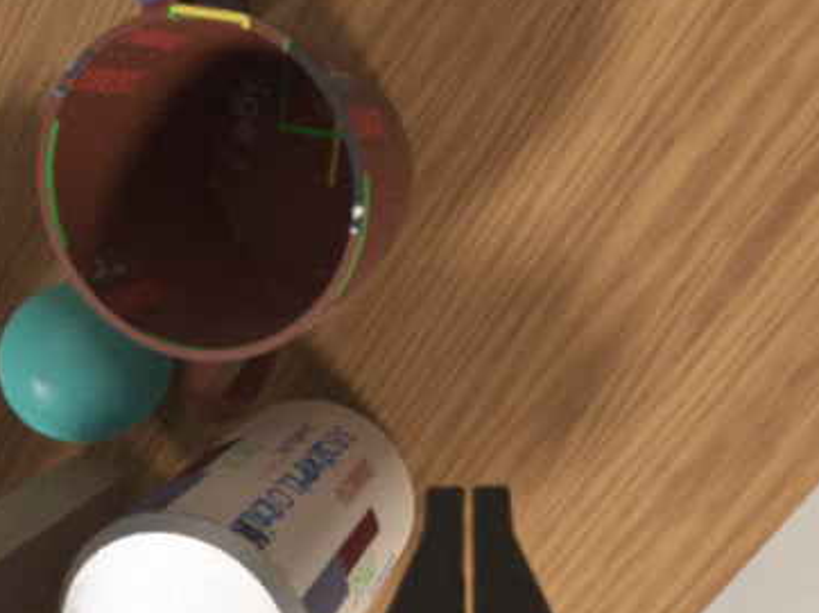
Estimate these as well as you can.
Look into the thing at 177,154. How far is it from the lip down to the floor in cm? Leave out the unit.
8
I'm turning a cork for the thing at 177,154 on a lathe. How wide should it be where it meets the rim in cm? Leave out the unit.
9
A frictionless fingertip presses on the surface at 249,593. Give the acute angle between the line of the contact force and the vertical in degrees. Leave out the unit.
1
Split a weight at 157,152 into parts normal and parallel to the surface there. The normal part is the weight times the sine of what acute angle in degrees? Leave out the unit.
8
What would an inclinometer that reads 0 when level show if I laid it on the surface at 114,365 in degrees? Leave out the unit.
51
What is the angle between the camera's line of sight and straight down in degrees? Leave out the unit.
19
